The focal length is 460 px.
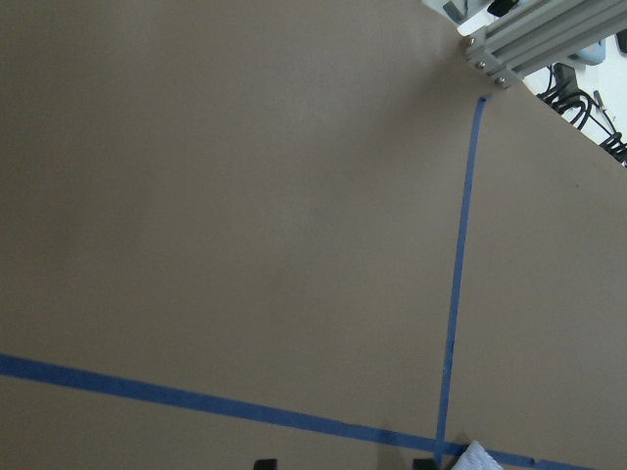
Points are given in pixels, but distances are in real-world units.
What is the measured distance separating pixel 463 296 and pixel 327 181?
0.166 meters

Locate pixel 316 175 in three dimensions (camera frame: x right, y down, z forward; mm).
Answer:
(2, -47, 348)

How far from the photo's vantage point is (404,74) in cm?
41.8

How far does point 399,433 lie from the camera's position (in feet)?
1.120

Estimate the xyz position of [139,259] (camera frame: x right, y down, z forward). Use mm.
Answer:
(-103, 13, 269)

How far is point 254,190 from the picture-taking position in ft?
1.040

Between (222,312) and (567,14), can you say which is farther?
(567,14)

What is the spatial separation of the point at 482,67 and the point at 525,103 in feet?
0.290

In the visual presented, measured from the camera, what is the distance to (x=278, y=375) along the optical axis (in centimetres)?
30.2

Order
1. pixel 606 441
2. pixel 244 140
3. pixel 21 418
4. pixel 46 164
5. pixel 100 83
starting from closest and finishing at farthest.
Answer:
1. pixel 21 418
2. pixel 46 164
3. pixel 100 83
4. pixel 244 140
5. pixel 606 441

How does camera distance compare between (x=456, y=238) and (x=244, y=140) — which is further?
(x=456, y=238)

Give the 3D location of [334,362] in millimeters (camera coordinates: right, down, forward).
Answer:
(15, 89, 323)

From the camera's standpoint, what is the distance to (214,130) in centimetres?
30.9

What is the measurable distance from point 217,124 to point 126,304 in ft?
0.433

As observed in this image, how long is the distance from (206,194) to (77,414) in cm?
14.6

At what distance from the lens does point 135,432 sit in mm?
254

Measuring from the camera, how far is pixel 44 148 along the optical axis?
0.826 feet

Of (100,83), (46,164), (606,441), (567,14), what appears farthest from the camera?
(606,441)

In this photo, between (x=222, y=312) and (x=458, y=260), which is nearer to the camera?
(x=222, y=312)

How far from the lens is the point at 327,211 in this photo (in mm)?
348

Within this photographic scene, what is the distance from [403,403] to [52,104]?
0.309 meters

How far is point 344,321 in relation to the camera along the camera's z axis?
13.18 inches

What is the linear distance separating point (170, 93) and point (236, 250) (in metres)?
0.111
